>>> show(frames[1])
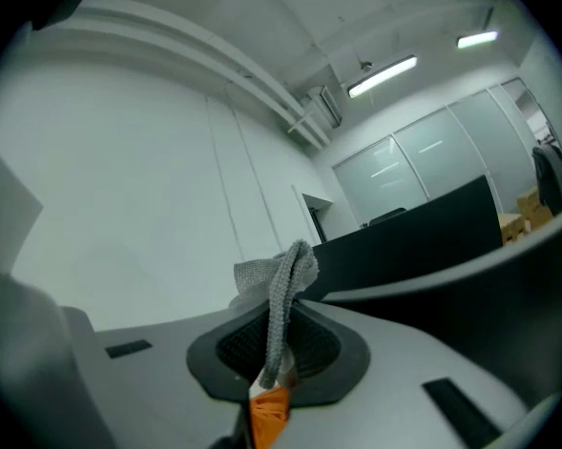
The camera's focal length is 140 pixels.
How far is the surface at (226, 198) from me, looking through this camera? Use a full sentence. The camera is separated from the surface at (226, 198) by 2.6 ft.
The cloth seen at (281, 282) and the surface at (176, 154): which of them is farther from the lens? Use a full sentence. Of the cloth seen at (281, 282) and the surface at (176, 154), the one sitting further away is the surface at (176, 154).
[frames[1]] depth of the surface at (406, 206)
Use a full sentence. The surface at (406, 206) lies at roughly 5.8 ft from the camera.
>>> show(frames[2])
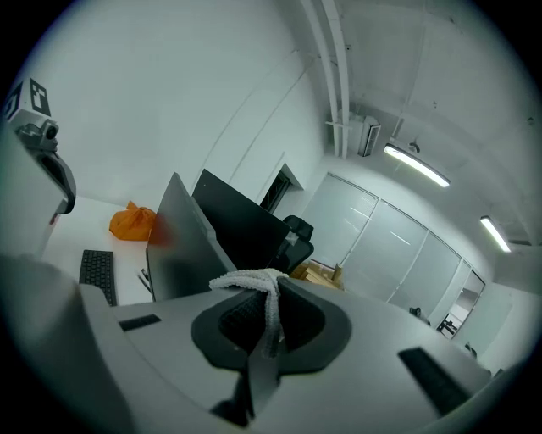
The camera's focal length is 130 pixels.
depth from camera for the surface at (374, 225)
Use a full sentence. The z-distance from the camera to the surface at (374, 225) is 6.6 ft.
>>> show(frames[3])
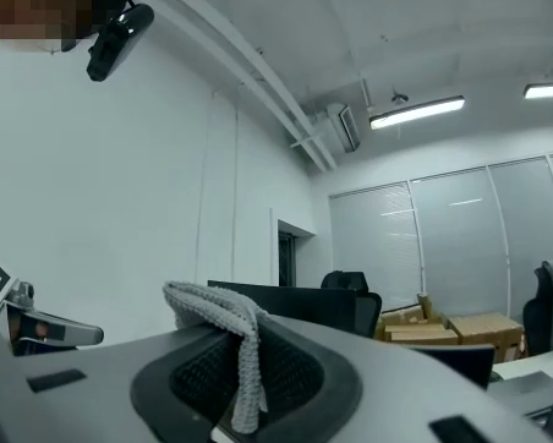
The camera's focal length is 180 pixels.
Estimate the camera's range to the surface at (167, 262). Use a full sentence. From the viewpoint of this photo, the surface at (167, 262) is 2.9 ft away.
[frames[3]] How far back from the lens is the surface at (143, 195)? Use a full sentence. From where the picture was taken, the surface at (143, 195) is about 2.7 ft away.
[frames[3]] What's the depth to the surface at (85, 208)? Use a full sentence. Relative to the camera, the surface at (85, 208) sits at a depth of 1.8 ft.
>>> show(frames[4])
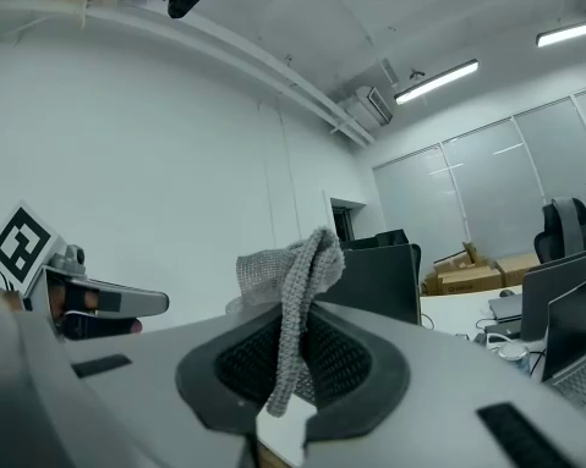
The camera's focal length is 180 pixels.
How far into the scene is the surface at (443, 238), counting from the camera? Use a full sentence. The surface at (443, 238) lies at roughly 7.3 ft from the camera.
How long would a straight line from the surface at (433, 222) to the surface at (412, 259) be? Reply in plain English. Straight-line distance, the surface at (433, 222) to the surface at (412, 259): 8.4 ft.
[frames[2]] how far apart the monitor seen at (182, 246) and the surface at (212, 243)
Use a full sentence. Between the monitor seen at (182, 246) and the surface at (212, 243), the distance is 0.3 ft.
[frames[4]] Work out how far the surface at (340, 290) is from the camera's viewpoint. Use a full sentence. Relative to the camera, the surface at (340, 290) sits at a depth of 2.1 ft.
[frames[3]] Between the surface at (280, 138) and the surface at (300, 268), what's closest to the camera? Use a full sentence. Between the surface at (280, 138) and the surface at (300, 268), the lens is nearest to the surface at (280, 138).
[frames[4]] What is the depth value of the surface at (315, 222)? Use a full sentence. Along the camera's viewing axis, the surface at (315, 222) is 6.4 ft out.
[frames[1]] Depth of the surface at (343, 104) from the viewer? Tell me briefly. The surface at (343, 104) is at a depth of 7.1 ft.
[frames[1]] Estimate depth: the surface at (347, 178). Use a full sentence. The camera is separated from the surface at (347, 178) by 7.5 ft.
